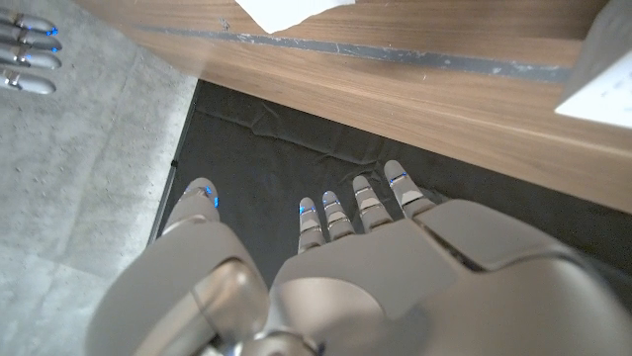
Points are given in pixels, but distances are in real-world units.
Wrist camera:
Measure how far the point at column 285, row 38 and the point at column 536, row 14 are from each other. Roughly 240 millimetres.
Could you estimate how far the point at column 536, row 14 is from the camera? Roughly 138 millimetres.
Which one is less deep in the scene, the point at column 123, row 168 or the point at column 328, row 173? The point at column 328, row 173.
Between the point at column 150, row 105 and the point at column 285, row 38, which is further from where the shot was taken? The point at column 150, row 105.
please estimate depth for the point at column 80, row 125 Roughly 630 millimetres.
